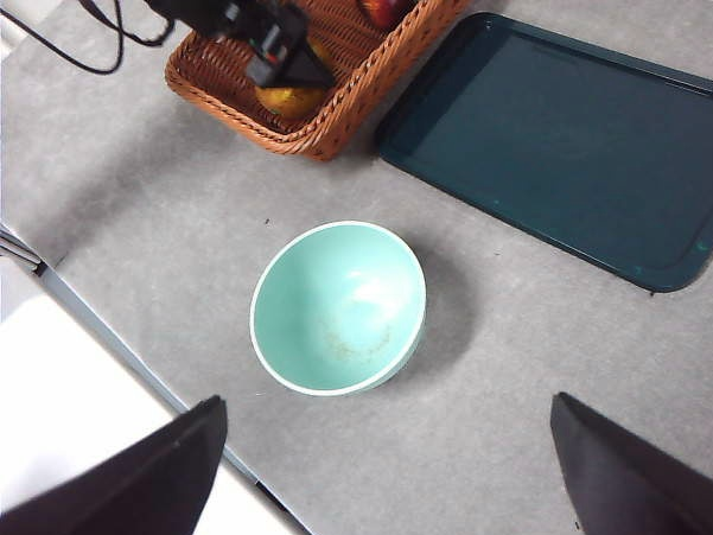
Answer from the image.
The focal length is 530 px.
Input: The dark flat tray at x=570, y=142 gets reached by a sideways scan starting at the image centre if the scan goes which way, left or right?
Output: right
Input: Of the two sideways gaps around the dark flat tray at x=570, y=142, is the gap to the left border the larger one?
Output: yes
